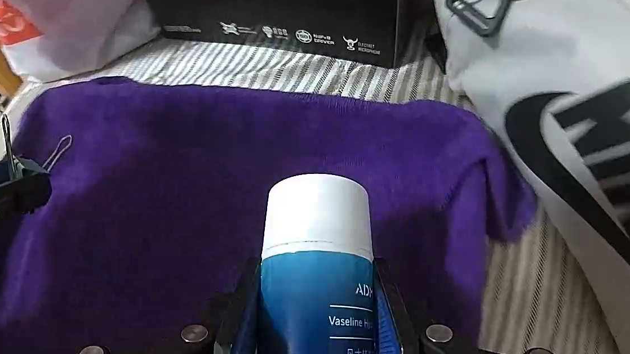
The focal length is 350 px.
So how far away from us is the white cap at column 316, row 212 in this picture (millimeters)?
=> 103 millimeters
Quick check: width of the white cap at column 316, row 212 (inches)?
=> 1.3 inches
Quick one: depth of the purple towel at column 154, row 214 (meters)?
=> 0.189 meters
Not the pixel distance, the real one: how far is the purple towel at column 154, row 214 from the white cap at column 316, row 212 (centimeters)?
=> 12.9 centimeters
